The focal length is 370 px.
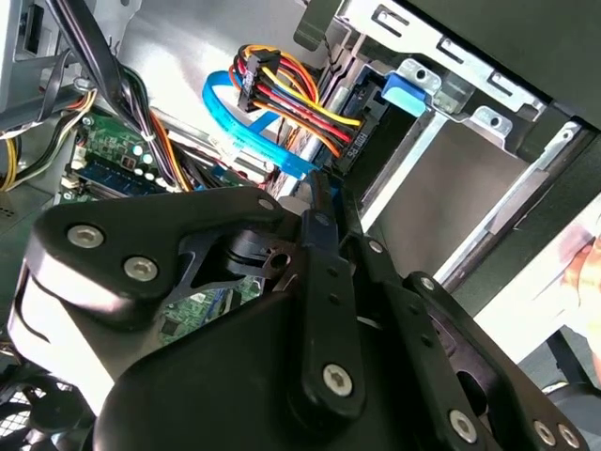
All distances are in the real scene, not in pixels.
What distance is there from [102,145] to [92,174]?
0.094ft

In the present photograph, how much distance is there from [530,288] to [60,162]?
1.522ft

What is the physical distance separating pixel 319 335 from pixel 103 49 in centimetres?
16.9

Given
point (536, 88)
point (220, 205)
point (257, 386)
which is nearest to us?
point (257, 386)

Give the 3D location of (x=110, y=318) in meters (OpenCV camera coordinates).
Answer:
(-0.036, 0.018, 0.070)

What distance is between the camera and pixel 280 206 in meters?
0.119

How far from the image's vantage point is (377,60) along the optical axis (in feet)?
0.476

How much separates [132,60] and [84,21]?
13.2cm

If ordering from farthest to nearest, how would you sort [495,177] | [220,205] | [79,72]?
1. [79,72]
2. [495,177]
3. [220,205]

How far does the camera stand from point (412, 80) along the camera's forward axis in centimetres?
13.7

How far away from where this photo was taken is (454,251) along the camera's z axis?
0.536 feet

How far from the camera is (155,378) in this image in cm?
6.0

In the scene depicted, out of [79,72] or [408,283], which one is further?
[79,72]

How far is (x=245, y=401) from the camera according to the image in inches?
2.48

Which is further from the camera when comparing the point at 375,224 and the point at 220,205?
the point at 375,224

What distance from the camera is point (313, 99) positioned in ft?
0.642

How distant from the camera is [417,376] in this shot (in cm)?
7.5

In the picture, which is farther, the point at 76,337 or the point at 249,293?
the point at 249,293

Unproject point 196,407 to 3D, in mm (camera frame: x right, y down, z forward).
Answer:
(-16, 29, 59)

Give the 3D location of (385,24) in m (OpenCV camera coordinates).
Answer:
(0.028, -0.064, 0.119)

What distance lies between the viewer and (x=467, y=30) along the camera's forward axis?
11.6 cm

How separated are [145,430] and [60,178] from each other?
337 millimetres

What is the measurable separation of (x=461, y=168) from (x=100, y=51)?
0.203 m
